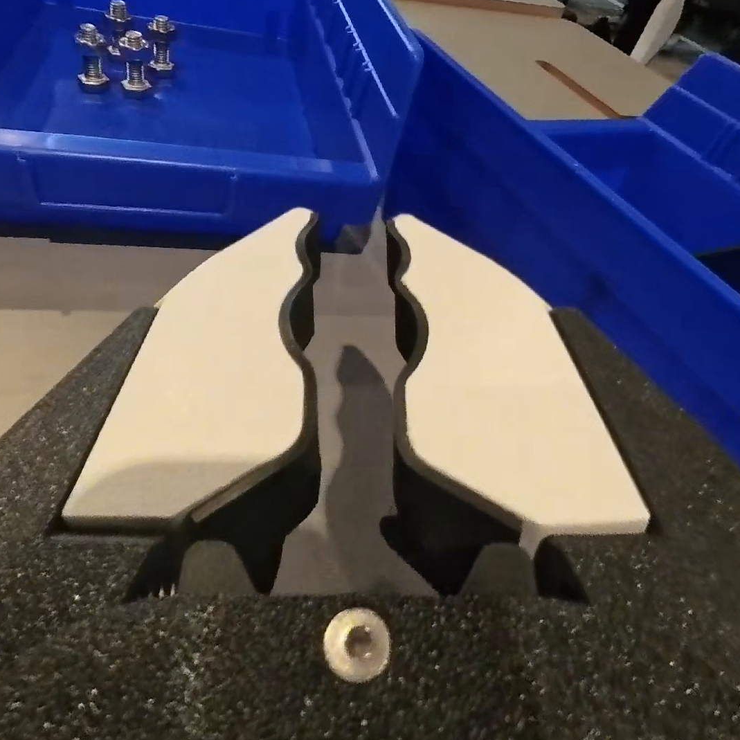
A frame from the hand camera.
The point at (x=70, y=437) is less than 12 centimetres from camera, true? yes
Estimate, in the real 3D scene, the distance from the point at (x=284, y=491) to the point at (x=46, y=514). 2.7 centimetres
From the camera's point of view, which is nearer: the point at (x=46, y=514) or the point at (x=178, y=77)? the point at (x=46, y=514)
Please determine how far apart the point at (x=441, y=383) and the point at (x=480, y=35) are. 59.9 centimetres
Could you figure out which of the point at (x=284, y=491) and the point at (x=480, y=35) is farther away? the point at (x=480, y=35)
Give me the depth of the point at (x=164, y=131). 29.5 centimetres
